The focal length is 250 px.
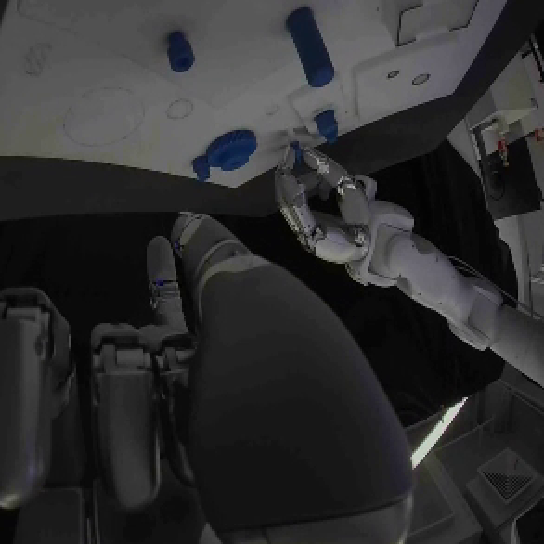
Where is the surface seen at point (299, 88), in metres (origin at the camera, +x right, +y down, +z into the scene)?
(0.031, -0.138, 0.217)

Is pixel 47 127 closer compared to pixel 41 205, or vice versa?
pixel 47 127

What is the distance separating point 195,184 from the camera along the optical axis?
35.7 centimetres

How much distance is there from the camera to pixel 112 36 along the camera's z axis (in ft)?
0.270

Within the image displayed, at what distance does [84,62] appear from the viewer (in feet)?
0.309

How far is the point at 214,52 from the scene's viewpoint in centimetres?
12.5

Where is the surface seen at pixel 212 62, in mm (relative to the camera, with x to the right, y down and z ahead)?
(-31, -104, 132)

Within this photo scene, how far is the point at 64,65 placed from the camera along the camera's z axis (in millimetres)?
87

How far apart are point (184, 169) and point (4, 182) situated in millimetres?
201

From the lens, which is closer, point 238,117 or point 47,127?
point 47,127

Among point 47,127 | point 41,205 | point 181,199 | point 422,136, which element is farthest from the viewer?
point 422,136

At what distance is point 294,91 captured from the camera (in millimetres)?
219

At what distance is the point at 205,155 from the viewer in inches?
10.76

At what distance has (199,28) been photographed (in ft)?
0.343

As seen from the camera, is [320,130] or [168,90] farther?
[320,130]

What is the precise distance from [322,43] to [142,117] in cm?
13.7

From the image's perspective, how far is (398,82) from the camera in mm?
234

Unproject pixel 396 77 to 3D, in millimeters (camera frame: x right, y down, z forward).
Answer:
(134, -160, 221)

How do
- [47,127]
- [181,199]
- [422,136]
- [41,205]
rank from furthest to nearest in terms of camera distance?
[422,136] > [181,199] > [41,205] > [47,127]

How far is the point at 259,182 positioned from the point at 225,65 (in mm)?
331

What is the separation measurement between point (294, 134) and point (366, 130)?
5.90 inches

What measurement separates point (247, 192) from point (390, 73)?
334 mm

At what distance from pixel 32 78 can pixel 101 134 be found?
77 millimetres
